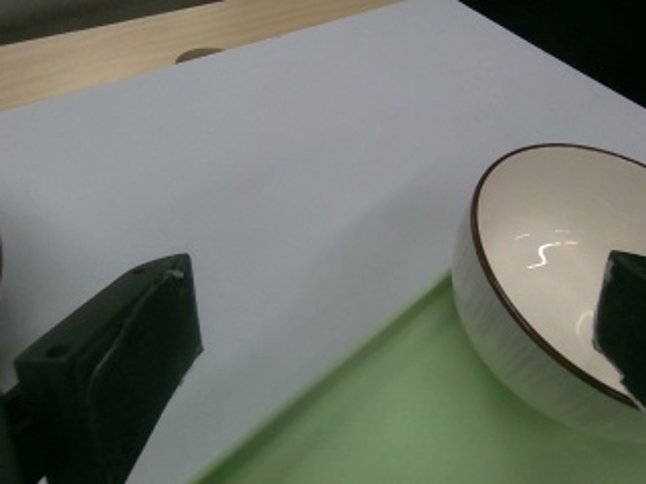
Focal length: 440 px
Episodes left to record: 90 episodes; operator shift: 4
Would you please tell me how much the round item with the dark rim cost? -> I'm afraid I can't tell its price from the photo.
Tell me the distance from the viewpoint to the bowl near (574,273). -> about 7.4 in
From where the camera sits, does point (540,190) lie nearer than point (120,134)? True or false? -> true
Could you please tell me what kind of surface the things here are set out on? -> They are on a flat, pale white or grey surface.
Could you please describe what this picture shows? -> A cream bowl with a dark brown rim sits on a light green tray-like object on a pale surface, with two dark gripper fingers in the foreground.
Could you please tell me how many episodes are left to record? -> 90 episodes
